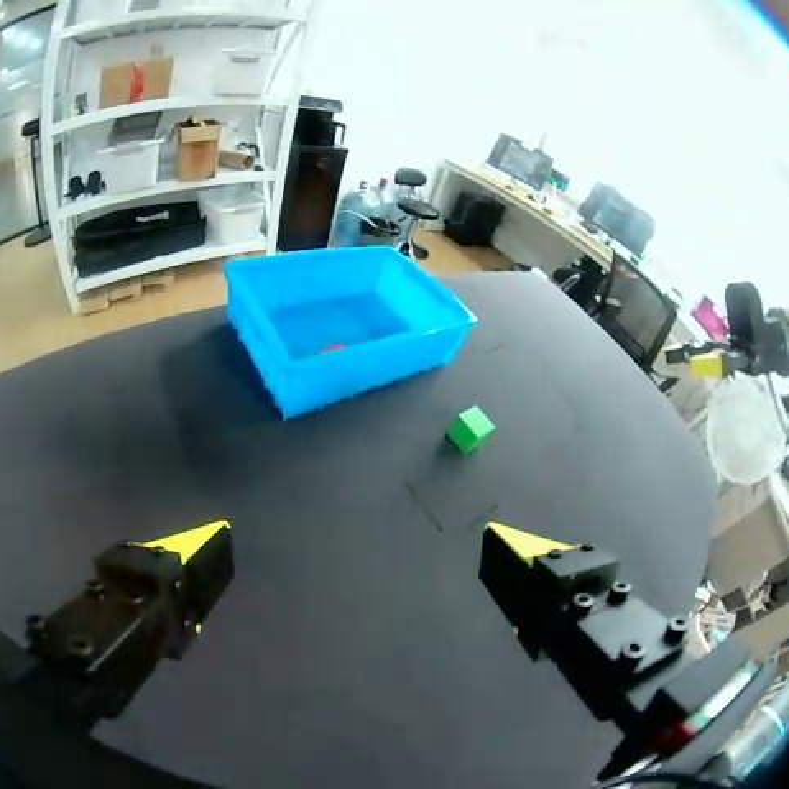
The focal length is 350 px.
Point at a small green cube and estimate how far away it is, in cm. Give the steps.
Position in the image: (474, 426)
Edges: (454, 445), (485, 414)
Apparent size = sqrt((485 - 454)**2 + (445 - 414)**2) = 44 px
Real size ~ 4.1 cm
Depth = focal length * real size / apparent size = 350 * 4.1 / 44 = 32.6 cm
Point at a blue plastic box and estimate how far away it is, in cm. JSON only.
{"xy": [334, 324], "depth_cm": 39.9}
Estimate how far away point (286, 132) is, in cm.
125.6
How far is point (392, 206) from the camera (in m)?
2.107
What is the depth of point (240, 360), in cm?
34.0
